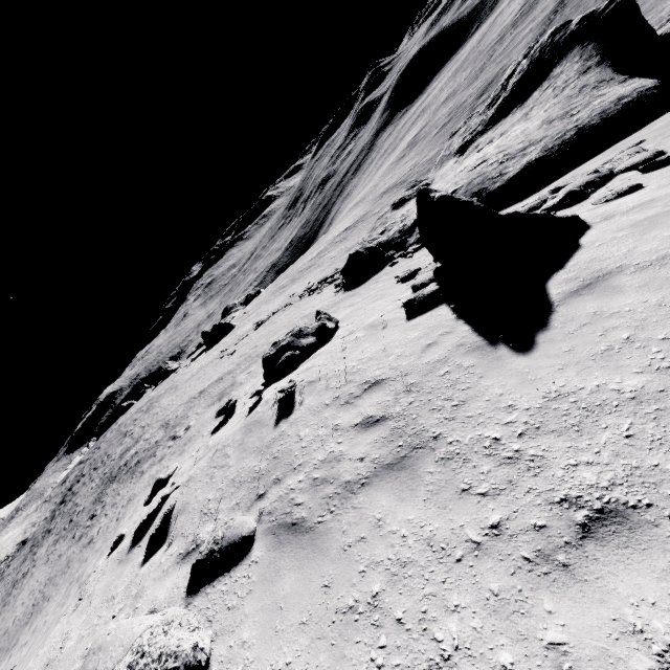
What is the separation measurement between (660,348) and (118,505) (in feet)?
69.6

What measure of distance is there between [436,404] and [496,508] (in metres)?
1.90

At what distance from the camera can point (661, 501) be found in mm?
2752

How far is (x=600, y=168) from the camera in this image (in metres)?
12.7

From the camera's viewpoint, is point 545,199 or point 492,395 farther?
point 545,199

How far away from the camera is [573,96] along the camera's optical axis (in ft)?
67.2

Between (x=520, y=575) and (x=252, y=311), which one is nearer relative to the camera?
(x=520, y=575)

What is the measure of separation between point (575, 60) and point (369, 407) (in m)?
31.2

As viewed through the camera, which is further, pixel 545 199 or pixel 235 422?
pixel 545 199

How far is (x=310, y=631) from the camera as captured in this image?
3385mm

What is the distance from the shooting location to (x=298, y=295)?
35.1 meters

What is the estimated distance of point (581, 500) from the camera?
3.06 meters

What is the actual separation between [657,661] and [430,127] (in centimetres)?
7611

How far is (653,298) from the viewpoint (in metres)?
4.57

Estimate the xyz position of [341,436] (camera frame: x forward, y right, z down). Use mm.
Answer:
(5785, 118, 1745)

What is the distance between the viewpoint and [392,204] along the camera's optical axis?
3591 centimetres

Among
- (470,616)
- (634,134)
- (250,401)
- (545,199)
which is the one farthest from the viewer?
(634,134)

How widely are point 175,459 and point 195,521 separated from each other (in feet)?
30.0

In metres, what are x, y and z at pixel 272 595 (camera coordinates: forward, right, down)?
(3.97, -0.74, 3.09)

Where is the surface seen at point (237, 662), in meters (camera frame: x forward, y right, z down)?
(3.55, -1.04, 3.47)

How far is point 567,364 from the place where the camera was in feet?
14.6

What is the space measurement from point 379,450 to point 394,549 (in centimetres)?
150

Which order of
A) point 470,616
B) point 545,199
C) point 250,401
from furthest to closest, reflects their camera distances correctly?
point 545,199
point 250,401
point 470,616
